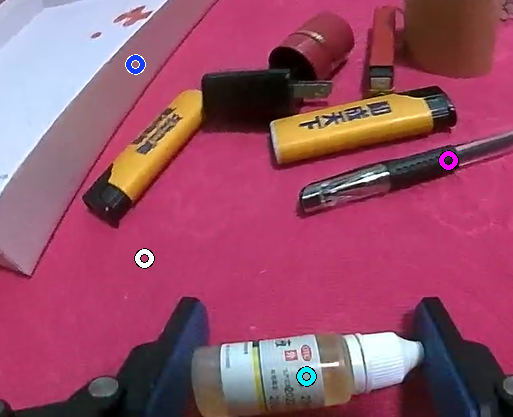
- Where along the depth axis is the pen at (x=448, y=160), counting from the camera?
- 15 centimeters
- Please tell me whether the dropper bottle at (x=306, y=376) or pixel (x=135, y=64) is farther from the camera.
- Pixel (x=135, y=64)
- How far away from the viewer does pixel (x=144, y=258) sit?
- 16 centimeters
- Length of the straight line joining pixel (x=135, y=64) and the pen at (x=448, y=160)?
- 17 centimeters
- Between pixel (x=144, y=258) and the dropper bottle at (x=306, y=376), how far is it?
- 9 centimeters
